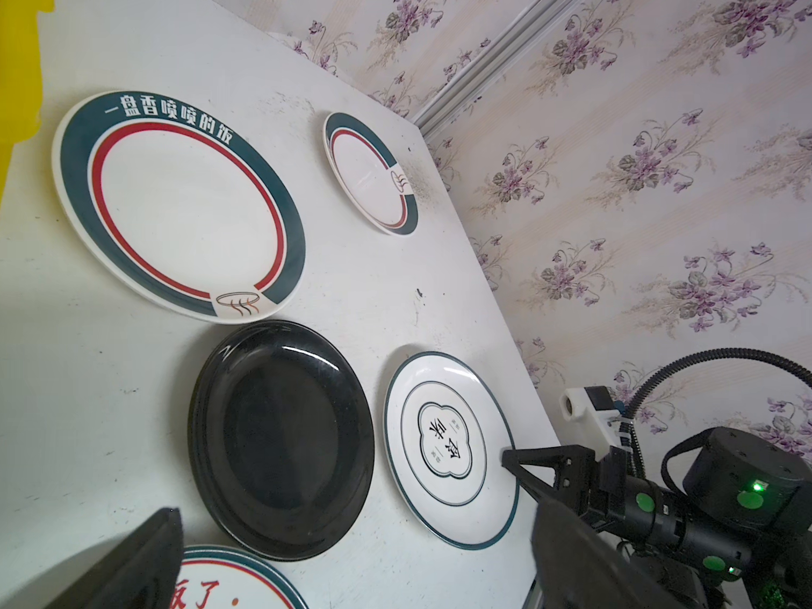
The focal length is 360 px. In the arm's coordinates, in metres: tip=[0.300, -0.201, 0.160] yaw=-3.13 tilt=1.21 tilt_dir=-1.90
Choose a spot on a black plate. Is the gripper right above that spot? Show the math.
Black plate: pixel (280, 417)
Spot straight below the gripper: (162, 560)
Error right in the picture ~ 0.055 m
Error up in the picture ~ 0.083 m
Picture right, in the arm's axes = (cos(yaw), sin(yaw)) = (cos(-3.13), sin(-3.13)) = (-1.000, -0.012)
Picture up, in the arm's axes = (-sin(yaw), cos(yaw)) = (0.012, -1.000)
Move = error right * picture right + error up * picture up = 0.055 * (-1.000, -0.012) + 0.083 * (0.012, -1.000) = (-0.054, -0.084) m
Target = tip + move = (0.300, -0.201) + (-0.054, -0.084) = (0.246, -0.285) m
Distance to move = sqrt((-0.054)**2 + (-0.084)**2) = 0.100 m
Lined up (within 0.02 m)? 0.100 >= 0.02, so no
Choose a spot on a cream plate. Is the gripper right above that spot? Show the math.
Cream plate: pixel (448, 435)
Spot straight below the gripper: (162, 560)
Error right in the picture ~ 0.266 m
Error up in the picture ~ 0.118 m
Picture right, in the arm's axes = (cos(yaw), sin(yaw)) = (cos(-3.13), sin(-3.13)) = (-1.000, -0.012)
Picture up, in the arm's axes = (-sin(yaw), cos(yaw)) = (0.012, -1.000)
Move = error right * picture right + error up * picture up = 0.266 * (-1.000, -0.012) + 0.118 * (0.012, -1.000) = (-0.265, -0.121) m
Target = tip + move = (0.300, -0.201) + (-0.265, -0.121) = (0.035, -0.322) m
Distance to move = sqrt((-0.265)**2 + (-0.121)**2) = 0.291 m
Lined up (within 0.02 m)? 0.291 >= 0.02, so no
